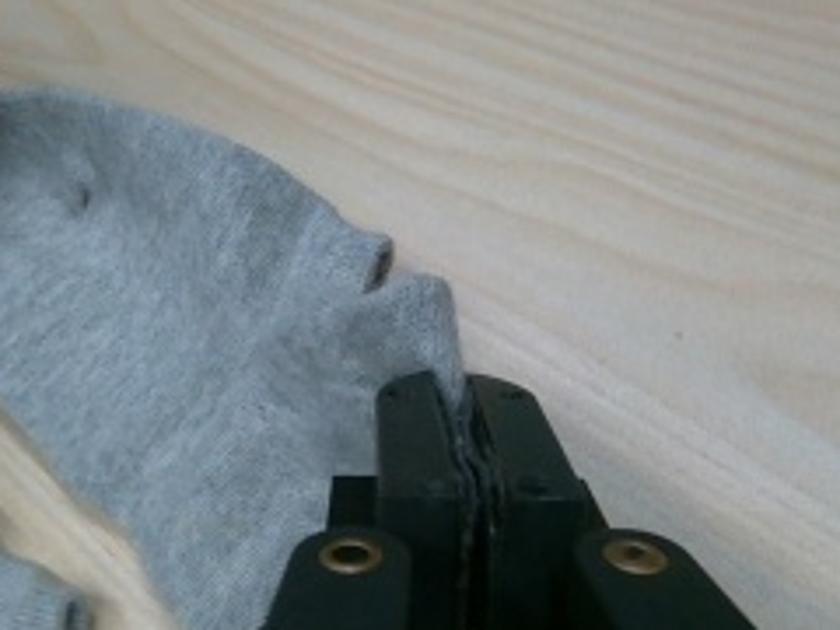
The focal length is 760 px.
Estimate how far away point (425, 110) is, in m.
0.190
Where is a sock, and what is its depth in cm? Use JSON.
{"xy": [166, 306], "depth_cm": 16.7}
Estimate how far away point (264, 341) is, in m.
0.152
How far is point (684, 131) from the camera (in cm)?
17.2
